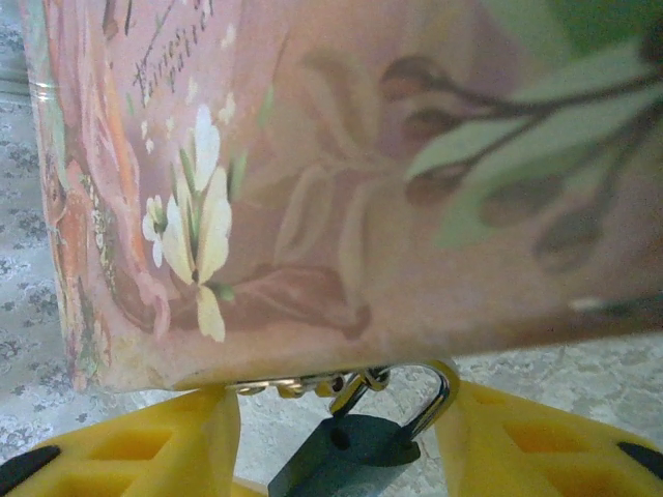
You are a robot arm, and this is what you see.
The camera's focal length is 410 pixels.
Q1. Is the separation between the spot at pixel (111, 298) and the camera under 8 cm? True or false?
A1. false

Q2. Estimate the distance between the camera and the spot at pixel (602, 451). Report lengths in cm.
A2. 6.1

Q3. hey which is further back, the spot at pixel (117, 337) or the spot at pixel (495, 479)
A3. spot at pixel (117, 337)

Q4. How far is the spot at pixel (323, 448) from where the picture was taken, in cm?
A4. 8.3

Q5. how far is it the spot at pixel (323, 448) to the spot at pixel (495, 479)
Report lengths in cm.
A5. 3.5

